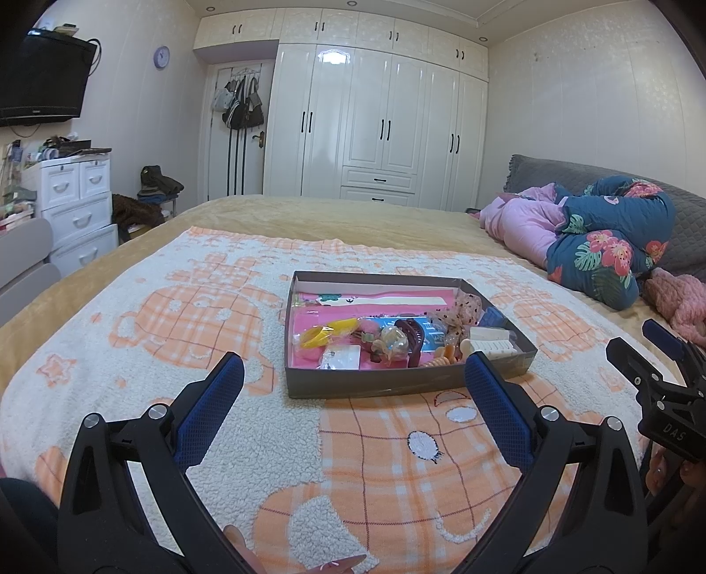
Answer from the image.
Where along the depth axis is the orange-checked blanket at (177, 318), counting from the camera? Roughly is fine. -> The orange-checked blanket at (177, 318) sits 32 centimetres from the camera.
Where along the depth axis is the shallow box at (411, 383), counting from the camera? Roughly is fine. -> The shallow box at (411, 383) sits 25 centimetres from the camera.
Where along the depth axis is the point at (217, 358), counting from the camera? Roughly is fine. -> The point at (217, 358) sits 27 centimetres from the camera.
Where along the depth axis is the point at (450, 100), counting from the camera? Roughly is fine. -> The point at (450, 100) sits 235 centimetres from the camera.
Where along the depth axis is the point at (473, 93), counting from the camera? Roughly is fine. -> The point at (473, 93) sits 233 centimetres from the camera.
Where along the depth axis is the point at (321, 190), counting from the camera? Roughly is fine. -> The point at (321, 190) sits 265 centimetres from the camera.
